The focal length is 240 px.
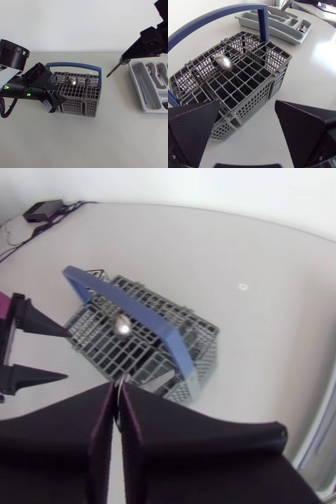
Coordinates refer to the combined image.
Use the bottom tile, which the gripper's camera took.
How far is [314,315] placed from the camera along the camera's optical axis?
0.426 meters

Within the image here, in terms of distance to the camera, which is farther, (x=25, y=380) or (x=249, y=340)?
(x=249, y=340)

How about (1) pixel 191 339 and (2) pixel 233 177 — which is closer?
(1) pixel 191 339

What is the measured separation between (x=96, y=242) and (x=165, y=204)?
10.96 inches

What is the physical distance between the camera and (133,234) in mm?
686

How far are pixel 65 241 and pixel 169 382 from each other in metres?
0.722

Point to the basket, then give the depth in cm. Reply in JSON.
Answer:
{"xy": [146, 347], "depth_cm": 32.9}

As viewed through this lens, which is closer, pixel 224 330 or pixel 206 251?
pixel 224 330

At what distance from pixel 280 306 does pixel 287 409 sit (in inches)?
8.08

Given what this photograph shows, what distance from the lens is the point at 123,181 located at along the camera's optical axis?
736mm

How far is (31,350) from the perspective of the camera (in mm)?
530

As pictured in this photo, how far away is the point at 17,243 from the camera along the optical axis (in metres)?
0.888

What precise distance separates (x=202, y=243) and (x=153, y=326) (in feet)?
1.450

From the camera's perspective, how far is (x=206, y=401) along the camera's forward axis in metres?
0.394

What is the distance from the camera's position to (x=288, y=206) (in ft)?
1.752

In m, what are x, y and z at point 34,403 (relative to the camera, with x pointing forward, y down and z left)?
(0.451, 0.152, 0.281)

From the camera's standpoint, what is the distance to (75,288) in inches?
14.03

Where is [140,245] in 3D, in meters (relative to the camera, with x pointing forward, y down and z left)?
(0.647, -0.256, 0.070)
